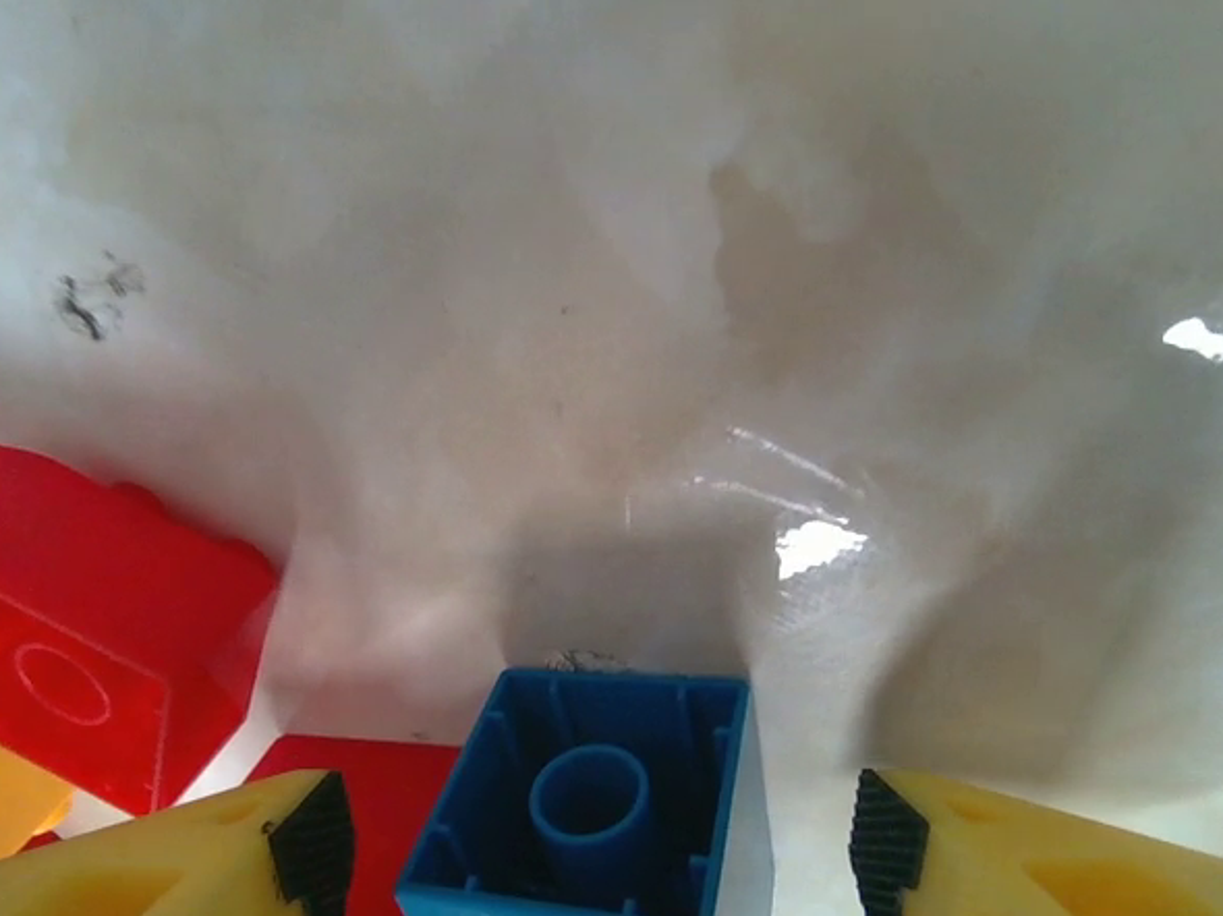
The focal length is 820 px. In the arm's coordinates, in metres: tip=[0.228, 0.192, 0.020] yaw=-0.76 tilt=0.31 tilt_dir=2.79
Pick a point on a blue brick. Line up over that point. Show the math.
Blue brick: pixel (595, 836)
Where the gripper would land: (604, 810)
Gap right in the picture ≈ 0.001 m
Gap up in the picture ≈ 0.005 m, after correcting for the viewing angle (in raw pixels, the point is below the landing spot)
Picture right, in the arm's axes = (cos(yaw), sin(yaw)) = (cos(-0.76), sin(-0.76)) = (0.725, -0.689)
Picture up, in the arm's axes = (-sin(yaw), cos(yaw)) = (0.689, 0.725)
Move = gap right × picture right + gap up × picture up = 0.001 × (0.725, -0.689) + 0.005 × (0.689, 0.725) = (0.004, 0.003) m
New position = tip + move = (0.228, 0.192) + (0.004, 0.003) = (0.232, 0.195) m
Length of the move = √(0.004² + 0.003²) = 0.005 m
Lined up already (within 0.02 m)? 0.005 < 0.02, so yes
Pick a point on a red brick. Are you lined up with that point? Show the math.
Red brick: pixel (81, 618)
Where the gripper would land: (604, 810)
Gap right in the picture ≈ -0.055 m
Gap up in the picture ≈ 0.023 m
Picture right, in the arm's axes = (cos(yaw), sin(yaw)) = (cos(-0.76), sin(-0.76)) = (0.725, -0.689)
Picture up, in the arm's axes = (-sin(yaw), cos(yaw)) = (0.689, 0.725)
Move = gap right × picture right + gap up × picture up = -0.055 × (0.725, -0.689) + 0.023 × (0.689, 0.725) = (-0.024, 0.055) m
New position = tip + move = (0.228, 0.192) + (-0.024, 0.055) = (0.204, 0.247) m
Length of the move = √((-0.024)² + 0.055²) = 0.060 m
Lined up (within 0.02 m)? 0.060 ≥ 0.02, so no
